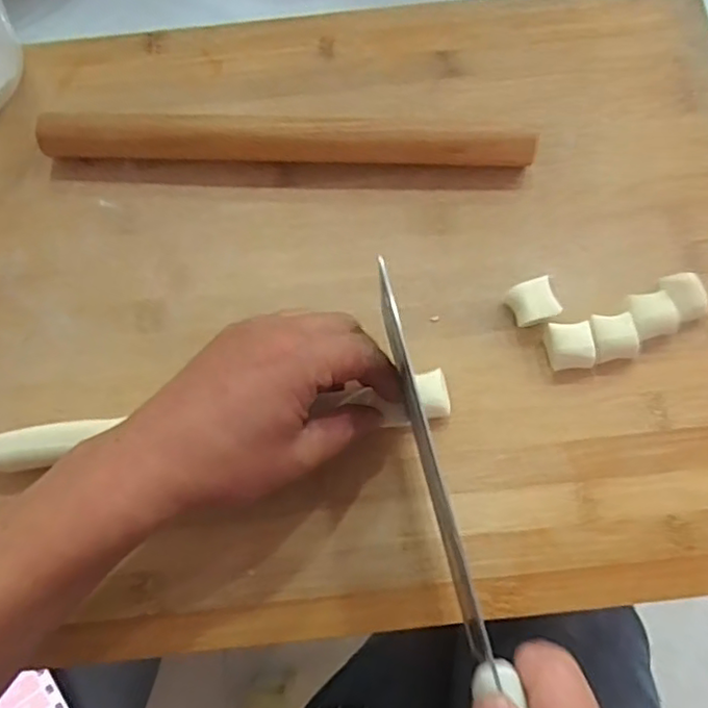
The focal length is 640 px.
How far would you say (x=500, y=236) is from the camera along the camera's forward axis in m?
0.388

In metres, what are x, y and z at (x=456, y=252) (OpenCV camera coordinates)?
(0.062, -0.062, 0.389)

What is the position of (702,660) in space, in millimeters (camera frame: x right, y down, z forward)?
(542, 477, 995)

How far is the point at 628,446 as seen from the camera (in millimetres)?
347

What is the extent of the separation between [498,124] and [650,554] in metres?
0.255

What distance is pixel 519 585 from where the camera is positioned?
32.9 cm

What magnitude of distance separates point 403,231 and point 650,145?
0.545 ft

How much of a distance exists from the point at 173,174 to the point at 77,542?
0.243 m

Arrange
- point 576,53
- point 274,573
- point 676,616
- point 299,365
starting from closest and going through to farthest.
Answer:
point 299,365
point 274,573
point 576,53
point 676,616

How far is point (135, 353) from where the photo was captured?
0.371 meters

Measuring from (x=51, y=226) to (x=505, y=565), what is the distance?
0.334 meters

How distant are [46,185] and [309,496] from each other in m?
0.258

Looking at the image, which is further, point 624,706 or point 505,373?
point 624,706

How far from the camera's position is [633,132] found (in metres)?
0.405

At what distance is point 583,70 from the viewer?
0.422 m

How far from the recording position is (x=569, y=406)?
35.4cm

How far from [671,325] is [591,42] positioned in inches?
8.21

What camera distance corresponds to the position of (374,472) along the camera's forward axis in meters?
0.350

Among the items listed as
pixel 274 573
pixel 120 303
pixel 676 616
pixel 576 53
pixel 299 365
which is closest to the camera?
pixel 299 365

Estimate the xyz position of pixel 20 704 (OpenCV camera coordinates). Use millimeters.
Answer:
(-312, 327, 597)

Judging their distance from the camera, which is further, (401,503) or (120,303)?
(120,303)

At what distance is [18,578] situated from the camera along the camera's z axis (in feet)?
0.820

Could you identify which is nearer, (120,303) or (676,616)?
(120,303)
